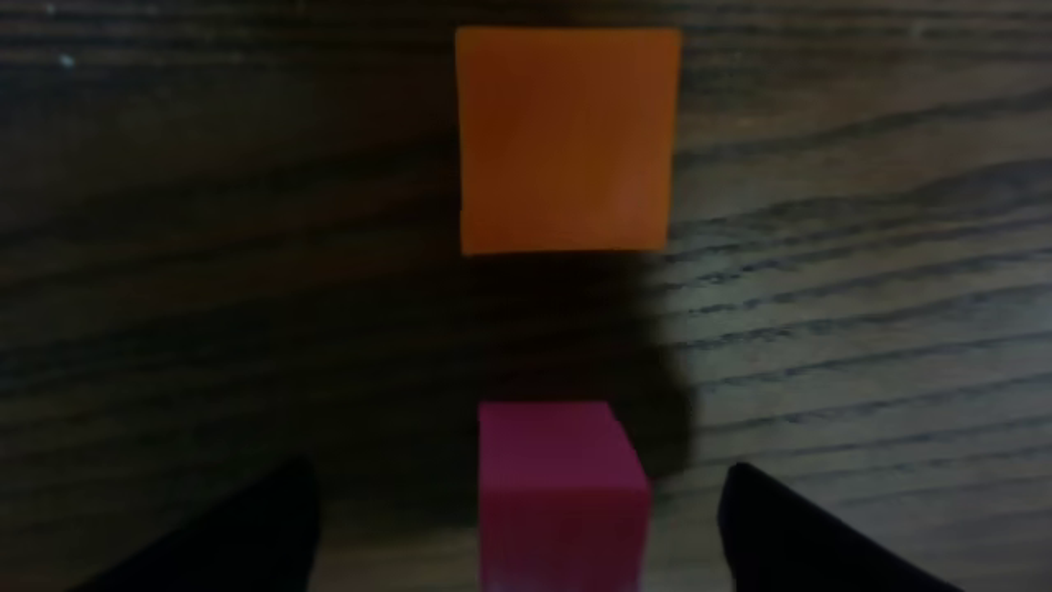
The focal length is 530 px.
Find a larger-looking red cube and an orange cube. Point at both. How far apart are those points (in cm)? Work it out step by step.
Larger-looking red cube: pixel (564, 487), depth ≈ 7.8 cm
Orange cube: pixel (567, 89), depth ≈ 6.1 cm
Gap in the image plane ≈ 5.2 cm
Depth gap = 7.8 - 6.1 = 1.7 cm
Distance = sqrt(gap in the image plane^2 + depth gap^2) = sqrt(5.2^2 + 1.7^2) = 5.5 cm
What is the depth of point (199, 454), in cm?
10.1
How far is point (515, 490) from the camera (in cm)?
7.8
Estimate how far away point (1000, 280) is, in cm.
10.1
